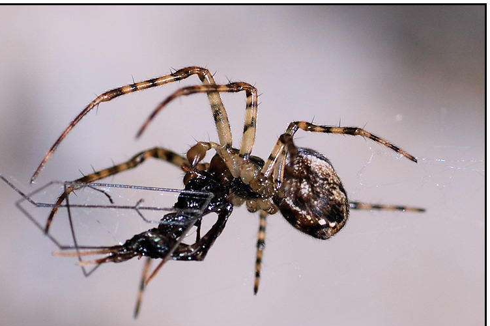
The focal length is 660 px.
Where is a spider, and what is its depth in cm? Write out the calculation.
Pixel: (227, 180)
Endpoints: (31, 180), (416, 161)
Apparent size = √((416 − 31)² + (180 − 161)²) = 385 px
Real size ≈ 1.6 cm
Distance from the camera = focal length × real size / apparent size = 660 × 1.6 / 385 = 2.7 cm
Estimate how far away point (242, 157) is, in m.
0.029
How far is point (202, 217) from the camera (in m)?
0.027
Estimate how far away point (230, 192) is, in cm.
2.8
